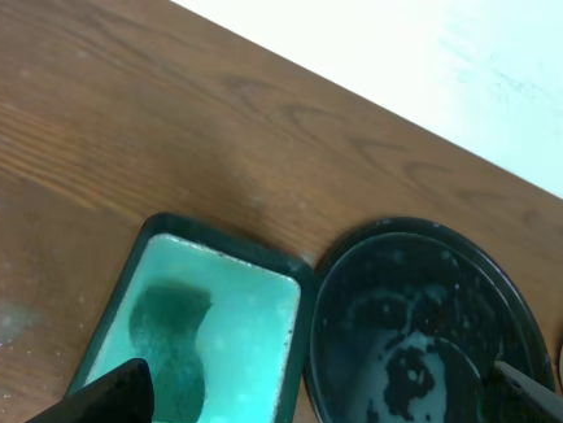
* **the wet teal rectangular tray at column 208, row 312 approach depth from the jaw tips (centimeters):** 27.3
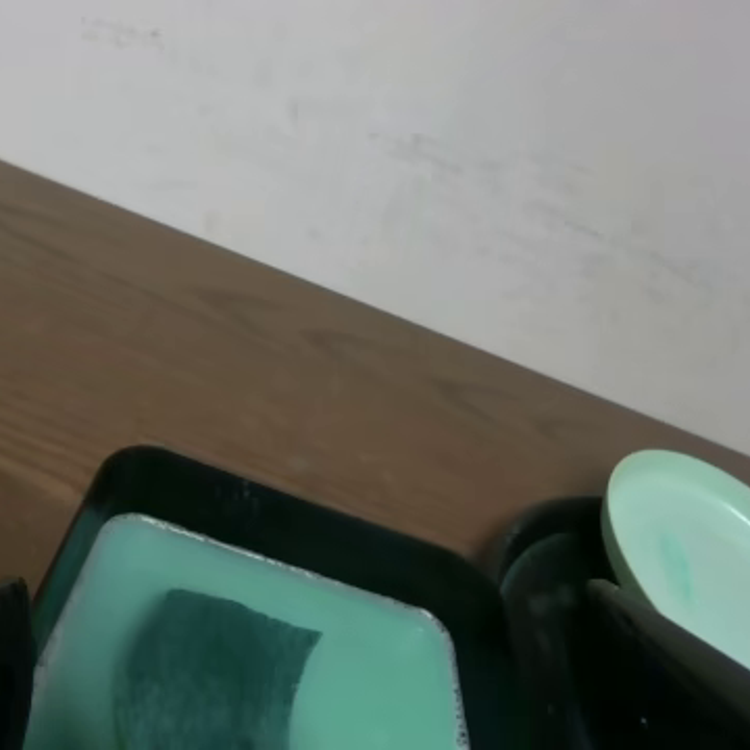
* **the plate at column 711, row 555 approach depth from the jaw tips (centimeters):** 27.6
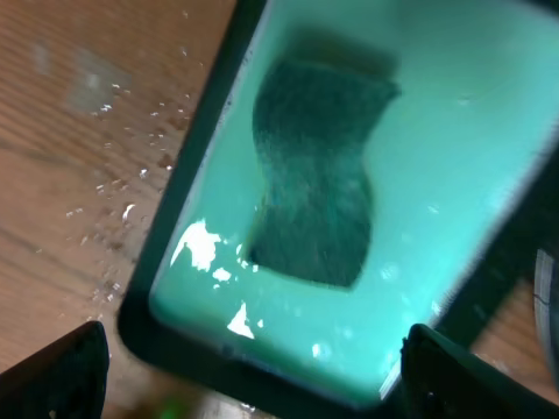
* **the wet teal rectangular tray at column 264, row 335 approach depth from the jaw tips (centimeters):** 11.8
